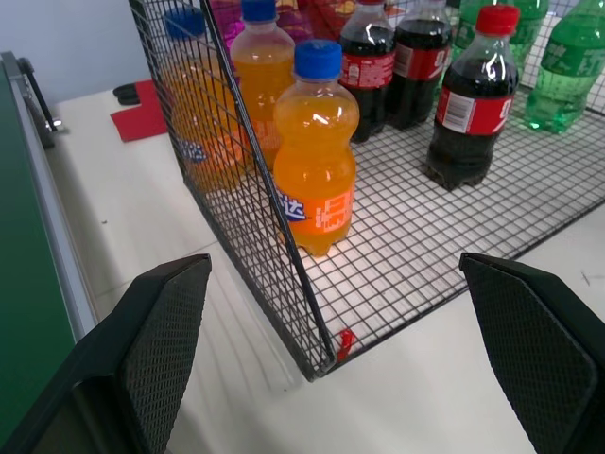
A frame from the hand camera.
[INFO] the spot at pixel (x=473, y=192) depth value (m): 0.354
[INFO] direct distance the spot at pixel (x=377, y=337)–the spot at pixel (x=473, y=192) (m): 0.190
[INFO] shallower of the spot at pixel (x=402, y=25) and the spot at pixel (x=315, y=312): spot at pixel (x=315, y=312)
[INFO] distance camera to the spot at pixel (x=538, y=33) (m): 0.445
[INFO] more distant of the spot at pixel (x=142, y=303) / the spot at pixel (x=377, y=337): spot at pixel (x=377, y=337)
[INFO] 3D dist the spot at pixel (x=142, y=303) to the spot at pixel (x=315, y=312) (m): 0.101
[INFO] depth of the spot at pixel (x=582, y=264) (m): 0.285
